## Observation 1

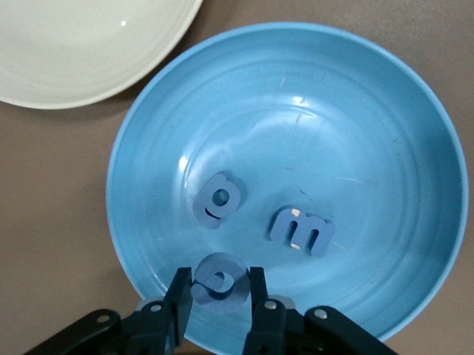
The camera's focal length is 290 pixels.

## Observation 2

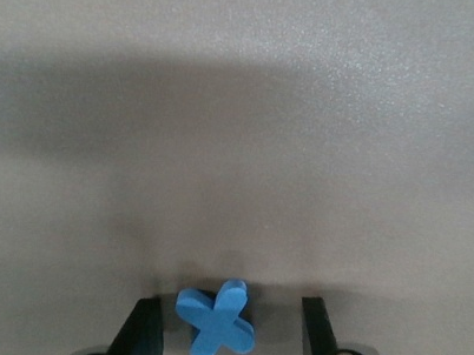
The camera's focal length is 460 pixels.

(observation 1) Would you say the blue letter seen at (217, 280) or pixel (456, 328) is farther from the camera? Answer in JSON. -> {"answer": "pixel (456, 328)"}
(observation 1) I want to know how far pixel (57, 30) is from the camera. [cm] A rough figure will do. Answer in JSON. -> {"answer_cm": 18}
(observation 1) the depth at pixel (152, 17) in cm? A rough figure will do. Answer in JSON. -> {"answer_cm": 17}
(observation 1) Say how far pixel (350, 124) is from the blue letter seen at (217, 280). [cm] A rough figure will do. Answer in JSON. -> {"answer_cm": 12}
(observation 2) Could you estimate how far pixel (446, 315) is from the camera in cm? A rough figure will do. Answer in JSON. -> {"answer_cm": 16}
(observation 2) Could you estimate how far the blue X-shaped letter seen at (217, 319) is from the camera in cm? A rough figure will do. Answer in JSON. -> {"answer_cm": 15}
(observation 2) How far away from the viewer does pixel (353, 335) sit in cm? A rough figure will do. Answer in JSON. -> {"answer_cm": 16}
